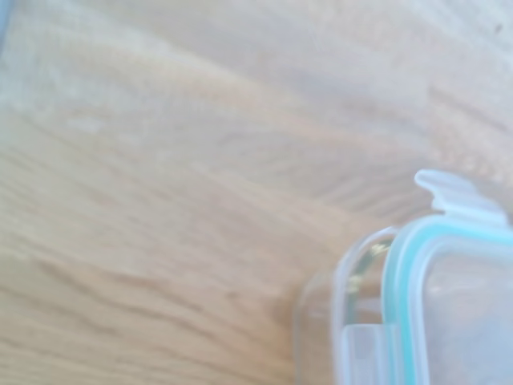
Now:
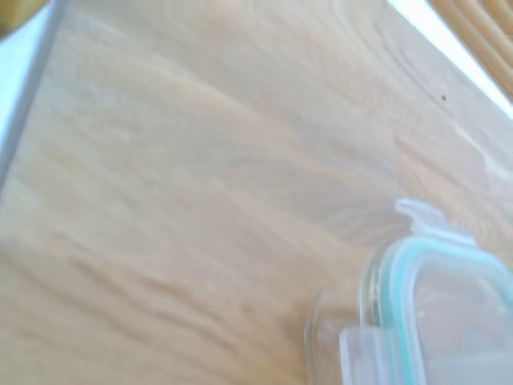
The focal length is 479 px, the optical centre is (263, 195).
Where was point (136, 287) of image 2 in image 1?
[105, 284]
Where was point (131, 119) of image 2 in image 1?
[99, 107]
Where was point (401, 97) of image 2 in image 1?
[440, 35]
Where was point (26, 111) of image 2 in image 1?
out of view
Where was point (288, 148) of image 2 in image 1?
[289, 116]
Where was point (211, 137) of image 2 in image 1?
[193, 115]
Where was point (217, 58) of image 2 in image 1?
[203, 23]
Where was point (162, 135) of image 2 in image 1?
[135, 120]
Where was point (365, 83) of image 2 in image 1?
[393, 24]
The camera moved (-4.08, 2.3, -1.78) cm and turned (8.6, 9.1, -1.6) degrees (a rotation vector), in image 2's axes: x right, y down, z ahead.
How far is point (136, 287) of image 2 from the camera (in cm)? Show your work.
Match in image 1: (105, 284)
Lens distortion: small
With the camera's turn undone = (105, 284) rotated by (-8.6, -9.1, 1.6) degrees = (2, 364)
Shift in x = 2 - 136 = -134 px
Pixels from centre = 2 - 263 = -261 px
Depth = (focal length · move right - pixels from centre · move ahead) / shift = (479 · (-4.08) - (-261) · (-1.78)) / (-134) = (-1954.32 - 464.58) / (-134) = -2418.9 / (-134) = 18.1 cm
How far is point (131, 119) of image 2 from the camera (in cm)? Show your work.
Match in image 1: (99, 107)
Lens distortion: small
With the camera's turn undone = (99, 107) rotated by (-8.6, -9.1, 1.6) degrees = (14, 171)
Shift in x = 14 - 131 = -117 px
Pixels from centre = 14 - 263 = -249 px
Depth = (focal length · move right - pixels from centre · move ahead) / shift = (479 · (-4.08) - (-249) · (-1.78)) / (-117) = (-1954.32 - 443.22) / (-117) = -2397.54 / (-117) = 20.5 cm
